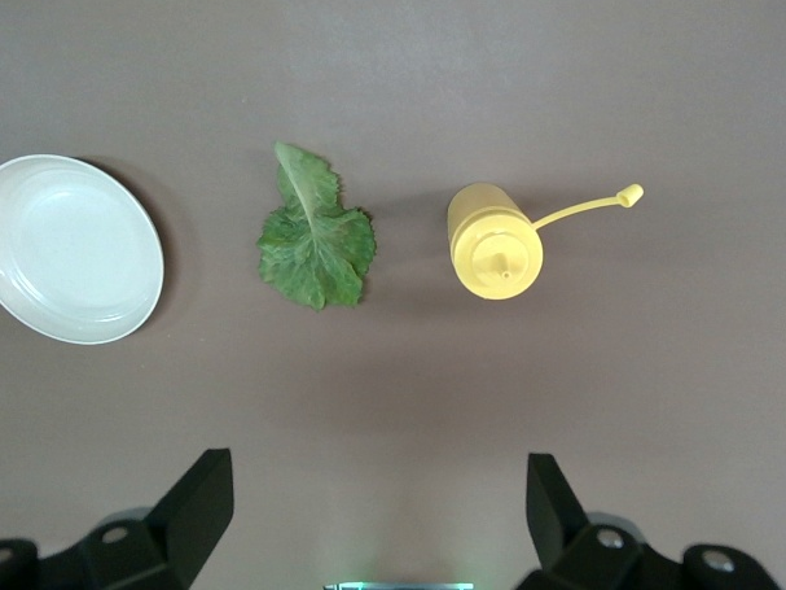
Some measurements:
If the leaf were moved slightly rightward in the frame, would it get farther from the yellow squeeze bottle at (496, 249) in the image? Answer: No.
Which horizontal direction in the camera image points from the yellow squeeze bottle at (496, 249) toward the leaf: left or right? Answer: Left.
